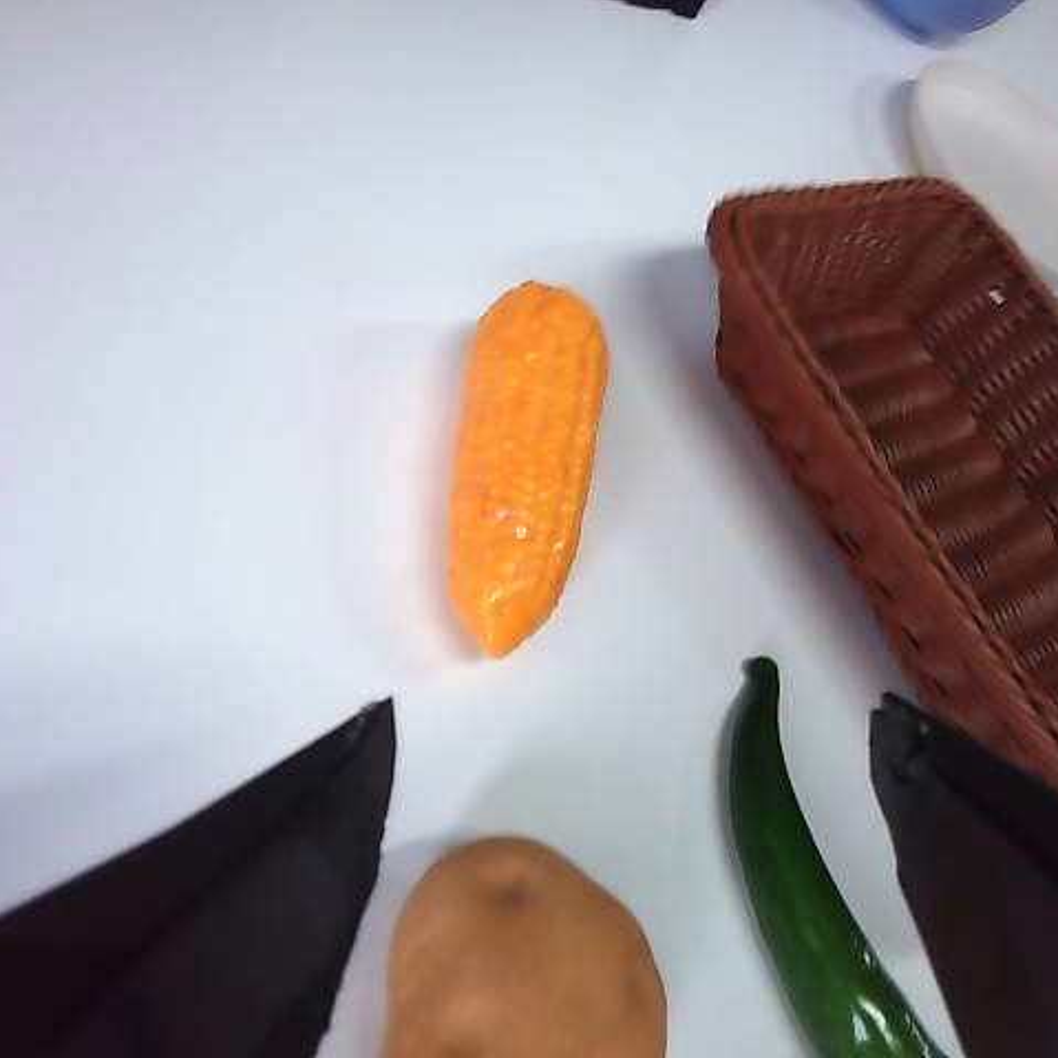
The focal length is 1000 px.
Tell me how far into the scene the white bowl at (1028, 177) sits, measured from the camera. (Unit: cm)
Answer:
Roughly 69.5 cm.
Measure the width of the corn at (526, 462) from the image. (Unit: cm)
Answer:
Roughly 4.4 cm.
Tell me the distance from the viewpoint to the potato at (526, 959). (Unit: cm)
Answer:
Roughly 21.0 cm.
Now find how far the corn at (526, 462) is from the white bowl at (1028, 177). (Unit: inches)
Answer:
Roughly 21.3 in.
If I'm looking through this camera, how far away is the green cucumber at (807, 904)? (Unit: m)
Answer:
Roughly 0.296 m.
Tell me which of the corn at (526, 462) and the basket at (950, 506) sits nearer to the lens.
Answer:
The corn.
